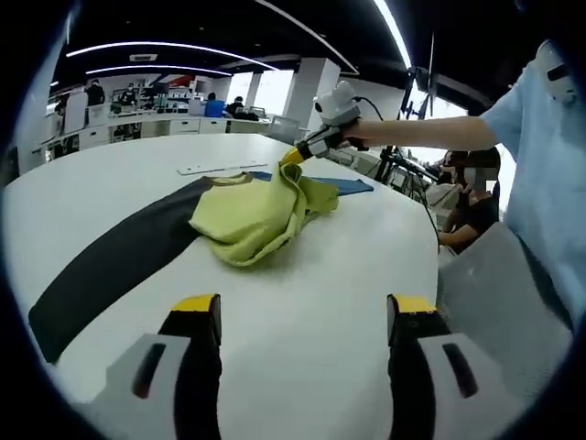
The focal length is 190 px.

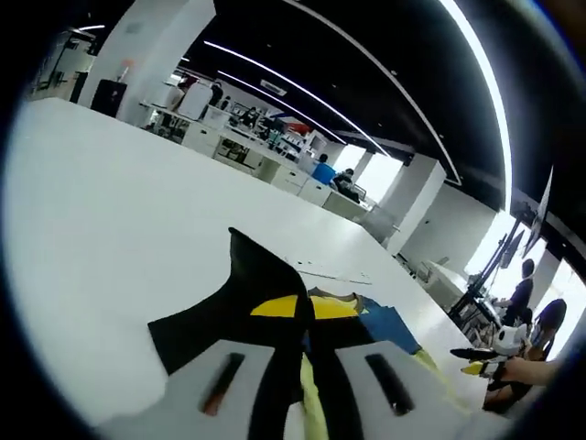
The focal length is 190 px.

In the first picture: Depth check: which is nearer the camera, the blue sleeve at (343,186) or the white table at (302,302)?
The white table
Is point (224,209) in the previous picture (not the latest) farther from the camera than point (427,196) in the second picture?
No
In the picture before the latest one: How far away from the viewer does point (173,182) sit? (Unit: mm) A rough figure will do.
Roughly 351 mm
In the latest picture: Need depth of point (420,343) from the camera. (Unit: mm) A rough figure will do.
Roughly 328 mm
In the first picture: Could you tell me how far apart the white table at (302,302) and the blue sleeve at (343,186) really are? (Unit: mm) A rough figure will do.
Roughly 469 mm
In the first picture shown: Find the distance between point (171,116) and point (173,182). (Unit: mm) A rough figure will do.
Roughly 2315 mm
